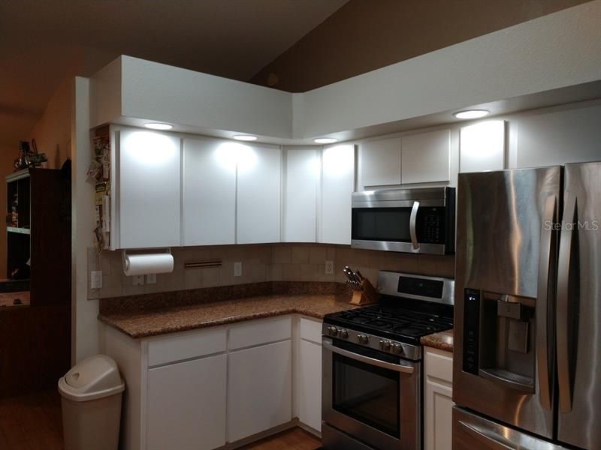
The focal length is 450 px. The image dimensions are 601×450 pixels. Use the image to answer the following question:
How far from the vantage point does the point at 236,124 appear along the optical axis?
9.96 ft

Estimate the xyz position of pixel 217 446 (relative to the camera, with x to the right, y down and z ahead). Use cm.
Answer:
(-52, 139, 285)

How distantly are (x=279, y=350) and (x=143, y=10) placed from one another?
8.37 feet

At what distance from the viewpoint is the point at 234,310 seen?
315 cm

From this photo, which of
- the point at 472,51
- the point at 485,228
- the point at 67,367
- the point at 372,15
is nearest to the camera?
the point at 485,228

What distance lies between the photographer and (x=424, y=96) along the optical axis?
8.32 feet

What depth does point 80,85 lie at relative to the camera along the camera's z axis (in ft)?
9.66

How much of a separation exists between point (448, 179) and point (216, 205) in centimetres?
155

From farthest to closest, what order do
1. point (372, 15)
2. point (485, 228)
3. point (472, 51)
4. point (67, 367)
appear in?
point (67, 367)
point (372, 15)
point (472, 51)
point (485, 228)

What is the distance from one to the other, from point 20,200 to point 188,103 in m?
2.90

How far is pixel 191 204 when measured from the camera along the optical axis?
3.06 m

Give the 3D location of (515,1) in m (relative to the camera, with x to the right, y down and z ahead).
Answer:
(1.19, -1.23, 2.50)

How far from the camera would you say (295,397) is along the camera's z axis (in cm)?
320

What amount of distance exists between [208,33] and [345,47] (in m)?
1.09

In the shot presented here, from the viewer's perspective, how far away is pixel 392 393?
253cm

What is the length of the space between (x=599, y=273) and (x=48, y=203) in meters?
3.98

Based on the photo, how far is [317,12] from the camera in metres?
3.56

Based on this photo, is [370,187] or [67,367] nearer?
[370,187]

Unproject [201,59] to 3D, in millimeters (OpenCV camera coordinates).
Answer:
(-861, -1444, 3961)

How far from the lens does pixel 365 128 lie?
2.91 meters

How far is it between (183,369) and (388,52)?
253cm

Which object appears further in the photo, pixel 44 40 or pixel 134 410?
pixel 44 40
